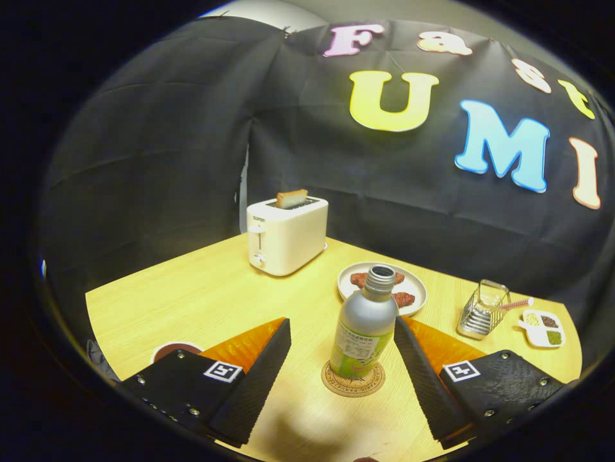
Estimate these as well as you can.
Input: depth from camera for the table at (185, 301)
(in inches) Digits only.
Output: 14.0
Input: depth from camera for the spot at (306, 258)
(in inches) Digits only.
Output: 20.0
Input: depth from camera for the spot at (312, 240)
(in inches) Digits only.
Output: 20.3
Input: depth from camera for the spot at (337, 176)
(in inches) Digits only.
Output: 28.8
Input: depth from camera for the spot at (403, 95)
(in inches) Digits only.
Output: 20.2
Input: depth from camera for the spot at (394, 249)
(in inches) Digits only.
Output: 25.8
